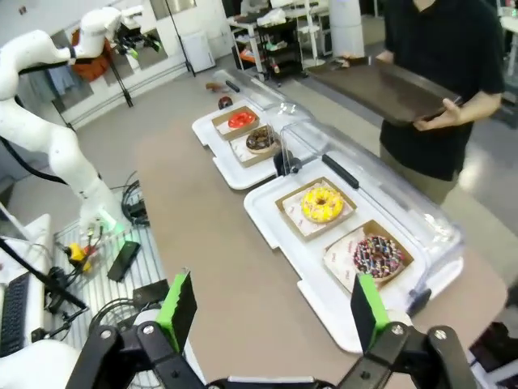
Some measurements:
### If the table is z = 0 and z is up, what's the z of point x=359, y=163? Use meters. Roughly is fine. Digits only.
0.18

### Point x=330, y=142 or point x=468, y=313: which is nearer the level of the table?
point x=468, y=313

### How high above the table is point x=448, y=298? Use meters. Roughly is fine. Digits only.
0.00

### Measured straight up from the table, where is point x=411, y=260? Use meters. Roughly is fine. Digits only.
0.03

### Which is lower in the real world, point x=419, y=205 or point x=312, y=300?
point x=312, y=300

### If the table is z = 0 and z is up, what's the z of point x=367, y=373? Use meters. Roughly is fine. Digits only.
0.44

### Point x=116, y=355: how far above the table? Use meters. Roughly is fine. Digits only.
0.45

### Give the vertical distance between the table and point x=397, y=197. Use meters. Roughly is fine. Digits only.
0.18

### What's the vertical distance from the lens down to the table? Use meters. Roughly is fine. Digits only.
0.53

